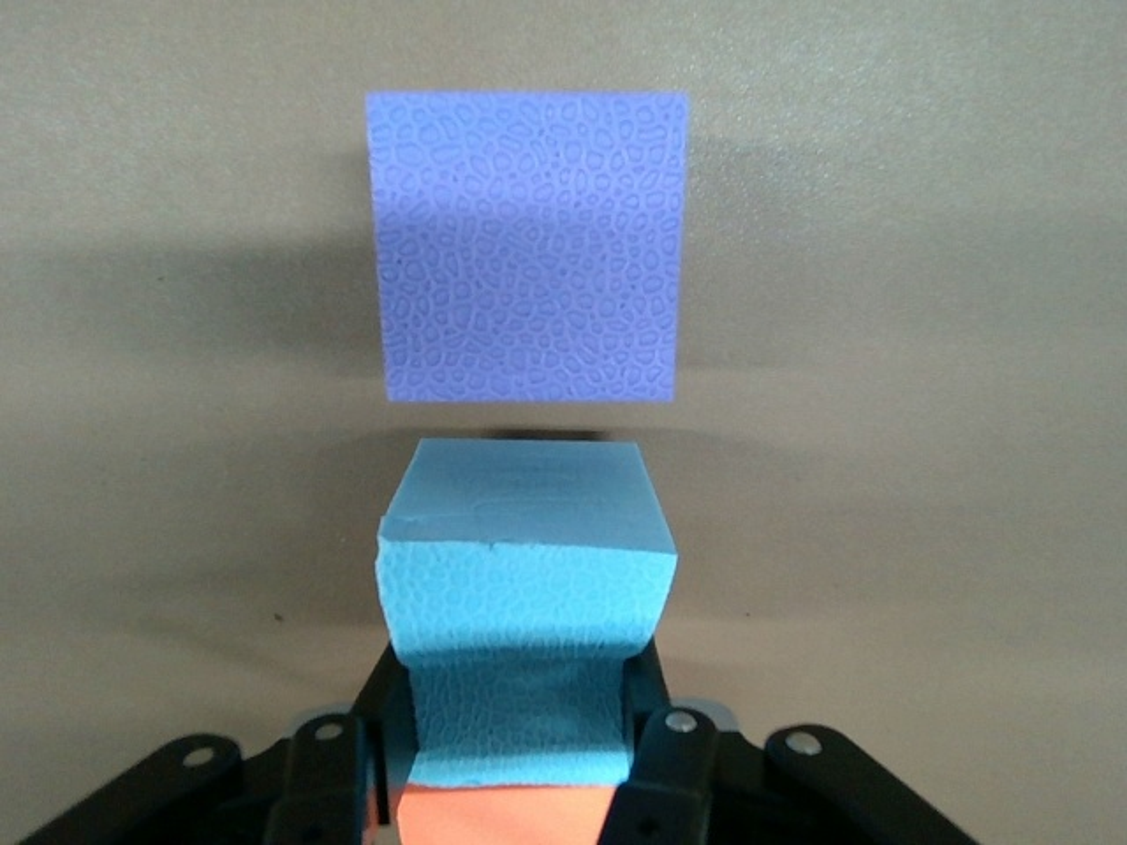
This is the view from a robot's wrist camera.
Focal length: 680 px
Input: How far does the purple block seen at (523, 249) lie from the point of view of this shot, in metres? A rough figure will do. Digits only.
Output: 0.13
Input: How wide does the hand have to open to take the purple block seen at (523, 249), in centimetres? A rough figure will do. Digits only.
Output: 6
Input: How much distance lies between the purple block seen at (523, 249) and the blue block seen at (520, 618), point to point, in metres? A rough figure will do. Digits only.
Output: 0.08
